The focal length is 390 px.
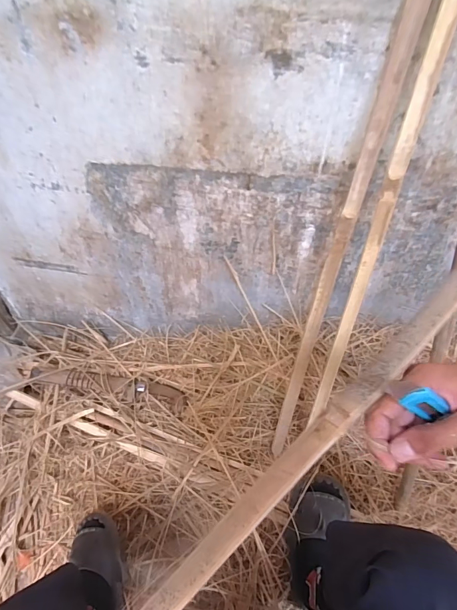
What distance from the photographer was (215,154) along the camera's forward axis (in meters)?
0.770

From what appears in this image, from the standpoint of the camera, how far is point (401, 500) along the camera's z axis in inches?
29.43

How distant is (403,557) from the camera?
344 mm

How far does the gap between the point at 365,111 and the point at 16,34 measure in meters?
0.515

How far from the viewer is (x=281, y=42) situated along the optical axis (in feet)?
2.122

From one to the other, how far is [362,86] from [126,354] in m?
0.765

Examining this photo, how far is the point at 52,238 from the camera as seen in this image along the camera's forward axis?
977 millimetres

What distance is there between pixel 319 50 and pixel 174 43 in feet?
0.656

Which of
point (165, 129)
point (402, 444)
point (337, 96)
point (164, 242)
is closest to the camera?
point (402, 444)

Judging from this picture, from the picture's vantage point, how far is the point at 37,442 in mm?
864

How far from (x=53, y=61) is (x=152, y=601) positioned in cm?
75.8

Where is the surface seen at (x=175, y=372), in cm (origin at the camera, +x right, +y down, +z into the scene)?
(-14.5, 20.6, 103.7)

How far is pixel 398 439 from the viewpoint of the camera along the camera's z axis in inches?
11.55

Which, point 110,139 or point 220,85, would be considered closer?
point 220,85

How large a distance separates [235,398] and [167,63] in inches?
24.97

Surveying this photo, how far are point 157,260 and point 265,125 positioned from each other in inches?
14.39

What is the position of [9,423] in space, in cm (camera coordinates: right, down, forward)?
(-59.2, 33.8, 99.2)

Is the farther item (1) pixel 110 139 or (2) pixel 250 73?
(1) pixel 110 139

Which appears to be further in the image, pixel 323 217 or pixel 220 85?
pixel 323 217

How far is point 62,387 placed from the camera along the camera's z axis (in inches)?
39.25

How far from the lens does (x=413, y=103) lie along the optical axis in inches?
22.58

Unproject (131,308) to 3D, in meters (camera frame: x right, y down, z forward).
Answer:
(-0.262, 0.043, 1.089)

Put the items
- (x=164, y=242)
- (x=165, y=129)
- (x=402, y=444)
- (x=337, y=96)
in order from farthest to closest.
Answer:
(x=164, y=242)
(x=165, y=129)
(x=337, y=96)
(x=402, y=444)
